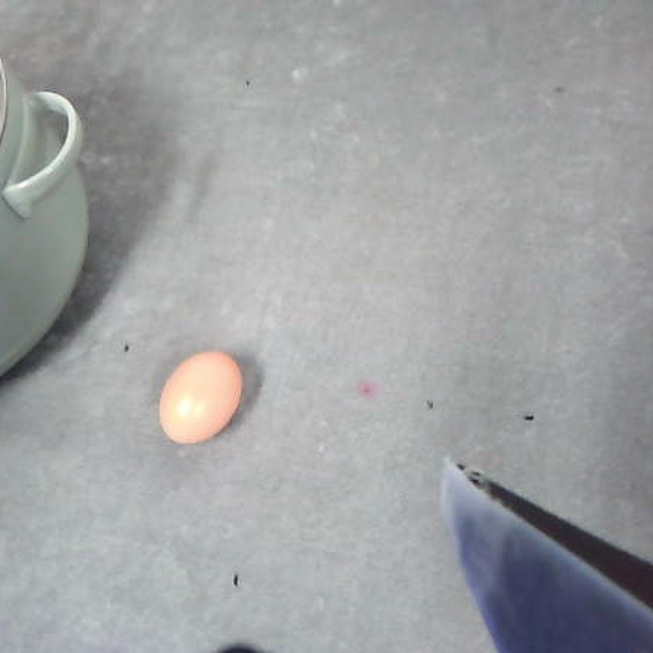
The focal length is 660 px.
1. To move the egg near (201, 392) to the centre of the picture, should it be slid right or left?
right
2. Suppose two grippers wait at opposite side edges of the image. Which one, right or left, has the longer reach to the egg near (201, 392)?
right
